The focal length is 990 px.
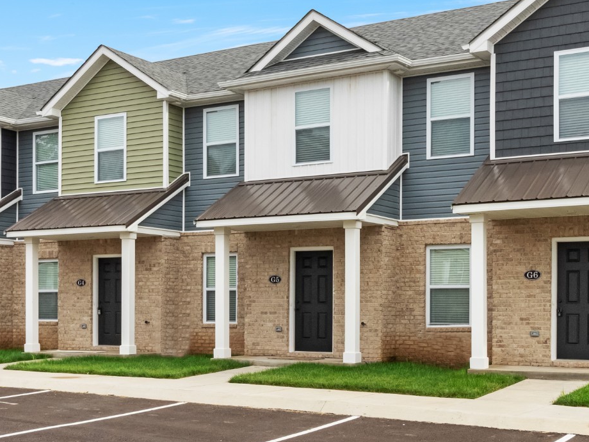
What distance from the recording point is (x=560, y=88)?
17.9 m

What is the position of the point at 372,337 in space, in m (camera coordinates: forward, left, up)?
(19.61, -1.51, -2.26)

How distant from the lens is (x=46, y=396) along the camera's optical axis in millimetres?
16043

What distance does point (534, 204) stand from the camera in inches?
646

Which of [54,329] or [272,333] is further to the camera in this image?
[54,329]

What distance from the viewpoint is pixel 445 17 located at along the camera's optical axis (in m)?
22.4

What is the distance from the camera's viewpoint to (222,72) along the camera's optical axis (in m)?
24.0

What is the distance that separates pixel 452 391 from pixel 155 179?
10.5 m

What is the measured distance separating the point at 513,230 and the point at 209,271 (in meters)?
7.52

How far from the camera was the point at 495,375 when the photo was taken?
17.1 metres

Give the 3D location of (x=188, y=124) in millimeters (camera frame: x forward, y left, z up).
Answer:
(23379, 2514, 2284)

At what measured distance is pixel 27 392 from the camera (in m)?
16.7

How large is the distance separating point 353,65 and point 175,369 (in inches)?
273

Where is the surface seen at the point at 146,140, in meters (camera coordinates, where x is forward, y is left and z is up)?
(23.28, 3.51, 1.90)

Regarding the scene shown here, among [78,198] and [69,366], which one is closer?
[69,366]

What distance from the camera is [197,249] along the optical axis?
22690 mm

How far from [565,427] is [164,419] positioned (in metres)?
5.16

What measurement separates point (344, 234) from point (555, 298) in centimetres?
439

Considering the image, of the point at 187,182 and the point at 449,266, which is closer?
the point at 449,266

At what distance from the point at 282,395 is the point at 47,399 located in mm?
3752

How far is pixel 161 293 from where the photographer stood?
22305 mm
